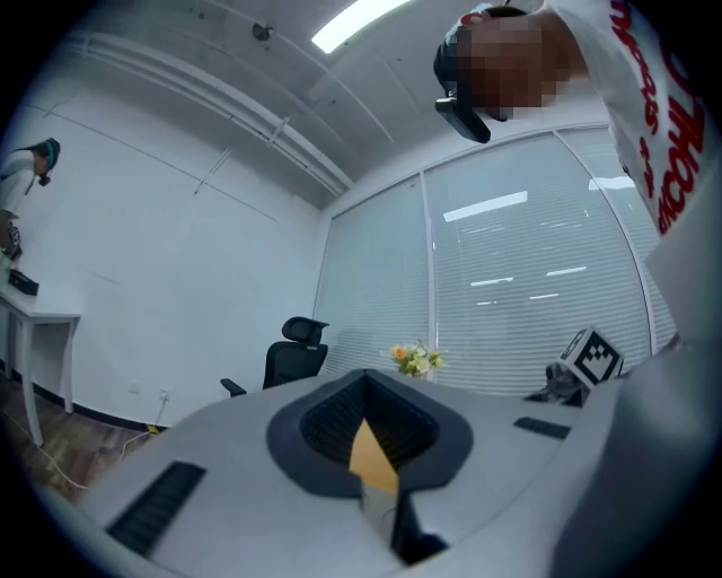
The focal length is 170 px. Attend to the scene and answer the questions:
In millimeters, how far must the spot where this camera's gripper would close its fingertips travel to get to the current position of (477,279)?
881

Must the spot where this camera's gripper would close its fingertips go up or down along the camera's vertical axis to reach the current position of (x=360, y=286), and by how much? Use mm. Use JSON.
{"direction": "up", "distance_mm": 62}

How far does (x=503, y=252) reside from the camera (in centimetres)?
71.5

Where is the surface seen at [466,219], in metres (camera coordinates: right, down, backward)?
(0.616, -0.406, -0.891)

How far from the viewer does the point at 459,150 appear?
3.323 ft

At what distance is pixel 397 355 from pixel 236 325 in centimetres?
137.6

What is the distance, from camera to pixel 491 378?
0.599 m

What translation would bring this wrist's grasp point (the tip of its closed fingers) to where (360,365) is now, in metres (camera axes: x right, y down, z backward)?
(-0.028, 0.464, -0.961)

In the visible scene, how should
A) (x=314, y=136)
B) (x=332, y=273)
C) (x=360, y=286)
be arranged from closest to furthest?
1. (x=360, y=286)
2. (x=332, y=273)
3. (x=314, y=136)

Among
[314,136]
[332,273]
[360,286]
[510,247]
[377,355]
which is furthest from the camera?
[314,136]

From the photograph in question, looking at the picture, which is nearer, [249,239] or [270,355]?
[270,355]

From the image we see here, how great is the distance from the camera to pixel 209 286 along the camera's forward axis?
43.41 inches

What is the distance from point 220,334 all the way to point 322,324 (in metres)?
0.912

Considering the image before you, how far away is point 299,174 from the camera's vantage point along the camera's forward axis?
1.940 meters

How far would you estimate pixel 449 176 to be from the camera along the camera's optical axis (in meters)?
1.041

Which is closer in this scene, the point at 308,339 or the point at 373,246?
the point at 308,339

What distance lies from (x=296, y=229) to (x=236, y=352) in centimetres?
139.3

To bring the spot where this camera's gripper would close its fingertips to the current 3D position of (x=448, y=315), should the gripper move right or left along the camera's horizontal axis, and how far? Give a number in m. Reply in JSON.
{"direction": "right", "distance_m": 0.428}

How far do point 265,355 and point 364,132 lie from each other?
2951mm

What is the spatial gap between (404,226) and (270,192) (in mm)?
1516

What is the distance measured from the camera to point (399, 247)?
1.153 metres

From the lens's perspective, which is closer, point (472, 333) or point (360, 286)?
point (472, 333)

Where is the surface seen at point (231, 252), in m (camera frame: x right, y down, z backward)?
(-1.158, -0.309, -1.269)

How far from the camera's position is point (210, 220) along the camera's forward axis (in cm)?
112.8

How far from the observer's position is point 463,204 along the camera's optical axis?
0.926 m

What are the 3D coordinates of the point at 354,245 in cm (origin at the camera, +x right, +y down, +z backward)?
(-7.5, -36.9, -147.2)

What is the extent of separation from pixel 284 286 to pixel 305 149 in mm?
1395
